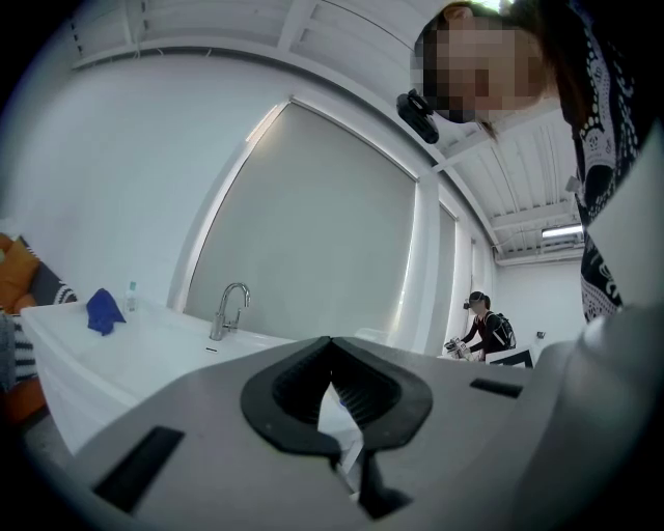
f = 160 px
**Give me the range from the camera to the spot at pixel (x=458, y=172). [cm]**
147.2 cm

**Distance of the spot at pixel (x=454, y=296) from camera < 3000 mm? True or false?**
true

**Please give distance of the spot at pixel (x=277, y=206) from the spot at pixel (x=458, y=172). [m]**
2.171 m

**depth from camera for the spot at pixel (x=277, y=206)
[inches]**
35.7 in

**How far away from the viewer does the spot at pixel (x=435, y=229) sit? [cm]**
138.4 cm

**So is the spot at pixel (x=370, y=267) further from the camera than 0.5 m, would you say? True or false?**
true

